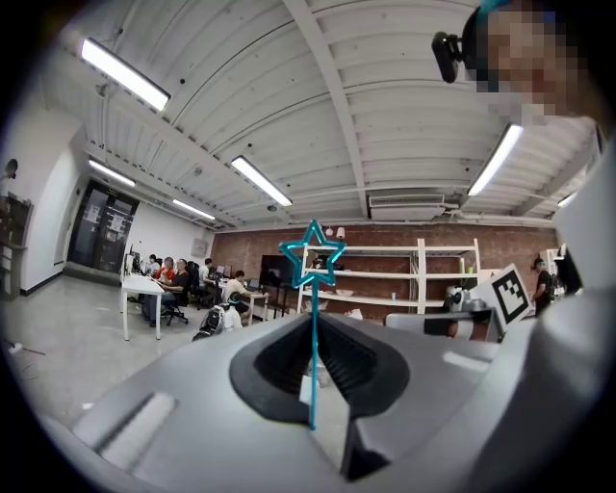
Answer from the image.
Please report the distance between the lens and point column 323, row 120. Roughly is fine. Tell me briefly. Its depth is about 1.3 m.
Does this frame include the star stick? yes
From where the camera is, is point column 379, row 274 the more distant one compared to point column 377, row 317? no
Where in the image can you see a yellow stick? I can't find the yellow stick in this picture.
